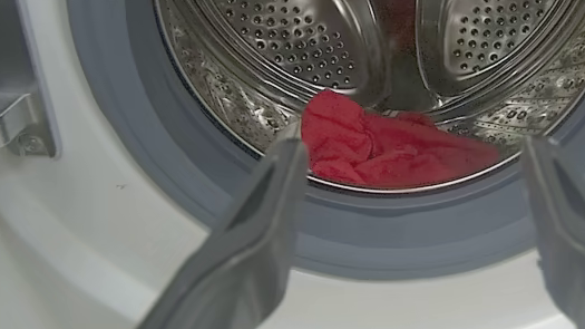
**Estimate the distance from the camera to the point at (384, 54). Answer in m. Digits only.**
0.70

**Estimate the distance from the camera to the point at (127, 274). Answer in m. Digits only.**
0.41

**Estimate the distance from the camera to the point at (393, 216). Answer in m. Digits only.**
0.41

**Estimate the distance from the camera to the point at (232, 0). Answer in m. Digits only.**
0.71

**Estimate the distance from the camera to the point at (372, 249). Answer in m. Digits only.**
0.38

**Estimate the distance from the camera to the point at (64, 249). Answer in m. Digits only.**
0.39

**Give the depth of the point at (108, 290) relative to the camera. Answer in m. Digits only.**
0.40

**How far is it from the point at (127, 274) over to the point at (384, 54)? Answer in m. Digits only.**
0.43

